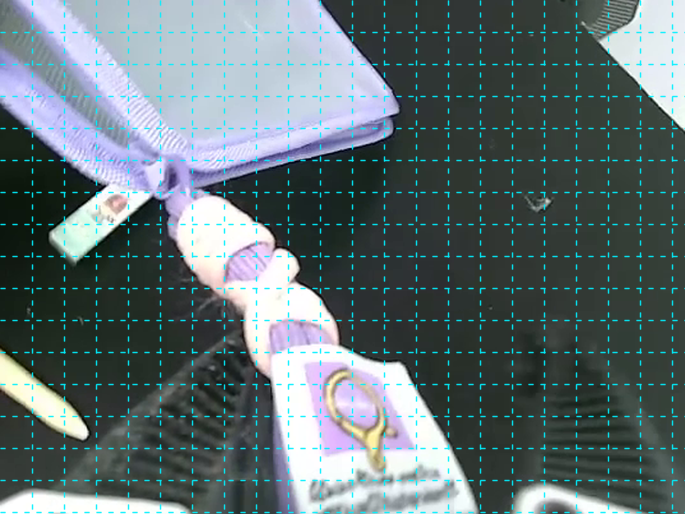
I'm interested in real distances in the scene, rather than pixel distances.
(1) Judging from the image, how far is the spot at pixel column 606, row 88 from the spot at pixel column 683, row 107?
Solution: 0.458 metres
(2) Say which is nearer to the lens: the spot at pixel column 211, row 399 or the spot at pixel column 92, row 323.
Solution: the spot at pixel column 211, row 399
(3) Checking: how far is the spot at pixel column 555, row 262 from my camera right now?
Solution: 0.408 metres
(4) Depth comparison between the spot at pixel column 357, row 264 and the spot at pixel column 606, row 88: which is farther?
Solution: the spot at pixel column 606, row 88
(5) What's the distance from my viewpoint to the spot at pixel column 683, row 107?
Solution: 0.820 metres
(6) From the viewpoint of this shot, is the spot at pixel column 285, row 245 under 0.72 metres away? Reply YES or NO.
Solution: YES
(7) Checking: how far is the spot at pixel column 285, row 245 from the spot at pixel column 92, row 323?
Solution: 0.107 metres
